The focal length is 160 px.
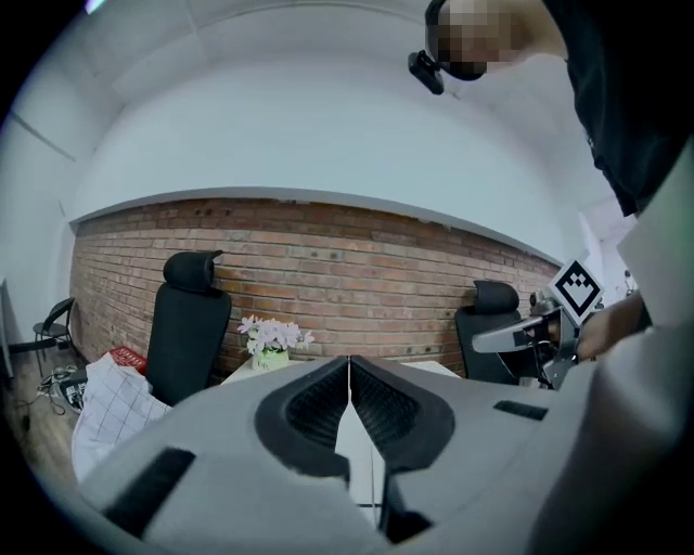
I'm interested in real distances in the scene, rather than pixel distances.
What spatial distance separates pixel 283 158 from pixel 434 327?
1.056 m

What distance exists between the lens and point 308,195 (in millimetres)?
629

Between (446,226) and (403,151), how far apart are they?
461 mm

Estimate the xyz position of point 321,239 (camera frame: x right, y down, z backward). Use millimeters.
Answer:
(-116, -170, -719)

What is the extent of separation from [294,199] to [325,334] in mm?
639

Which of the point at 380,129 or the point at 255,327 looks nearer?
the point at 255,327

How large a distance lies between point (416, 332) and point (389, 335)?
0.471 ft

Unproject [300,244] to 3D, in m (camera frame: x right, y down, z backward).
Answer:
(-0.206, -0.144, -0.704)

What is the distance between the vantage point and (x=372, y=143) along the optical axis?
0.642 meters

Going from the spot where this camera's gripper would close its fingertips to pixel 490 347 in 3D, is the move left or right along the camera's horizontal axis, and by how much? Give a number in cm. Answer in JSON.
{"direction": "right", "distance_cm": 17.6}

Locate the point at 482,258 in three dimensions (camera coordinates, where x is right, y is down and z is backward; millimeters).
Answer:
(833, -112, -841)

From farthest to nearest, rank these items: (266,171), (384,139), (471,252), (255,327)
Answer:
(471,252), (384,139), (266,171), (255,327)

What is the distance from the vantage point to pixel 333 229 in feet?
2.395

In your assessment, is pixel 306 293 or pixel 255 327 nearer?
pixel 255 327

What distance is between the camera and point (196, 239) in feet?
2.086

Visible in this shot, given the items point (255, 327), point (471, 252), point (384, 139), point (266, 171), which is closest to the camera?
point (255, 327)

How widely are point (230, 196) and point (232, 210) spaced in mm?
77

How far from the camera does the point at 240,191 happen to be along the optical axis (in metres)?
0.580

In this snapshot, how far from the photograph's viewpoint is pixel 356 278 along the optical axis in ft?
2.371

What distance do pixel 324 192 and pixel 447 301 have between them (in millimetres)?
791

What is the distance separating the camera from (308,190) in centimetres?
59.1

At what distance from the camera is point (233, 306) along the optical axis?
2.090 ft

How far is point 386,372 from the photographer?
83 mm

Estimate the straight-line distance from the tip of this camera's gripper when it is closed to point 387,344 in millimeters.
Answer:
681

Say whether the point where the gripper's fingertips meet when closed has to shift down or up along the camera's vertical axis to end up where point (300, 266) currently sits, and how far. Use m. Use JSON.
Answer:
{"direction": "up", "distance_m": 0.099}

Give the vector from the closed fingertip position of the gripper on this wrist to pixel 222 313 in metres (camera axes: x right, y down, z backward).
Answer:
(-0.388, 0.061, -0.313)

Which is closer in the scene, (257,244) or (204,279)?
(204,279)
